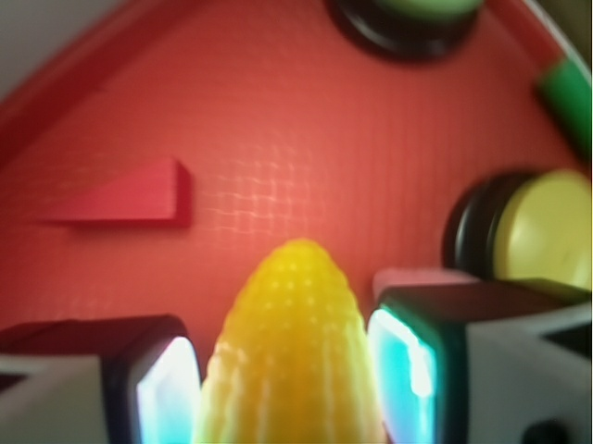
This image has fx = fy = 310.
Tell me how far into the scene the surface at [314, 69] sits, measured from the camera. Use m.

The depth of the surface at [314, 69] is 0.155 m.

How far does the surface at [314, 69] sit from the surface at [433, 95] in m?

The vector from the surface at [433, 95] to the surface at [314, 69] has a length of 0.065 m.

Looking at this photo, what's the depth of the surface at [454, 186] in m?

The depth at the surface at [454, 186] is 0.154 m.

what is distance between the surface at [454, 186] and the surface at [194, 120]
Use m.

A string stretched from the surface at [454, 186] to the surface at [194, 120] would measure 0.136 m.

Depth to the surface at [194, 120], please. Use m.

Along the camera's viewing axis, the surface at [194, 120] is 0.149 m out.

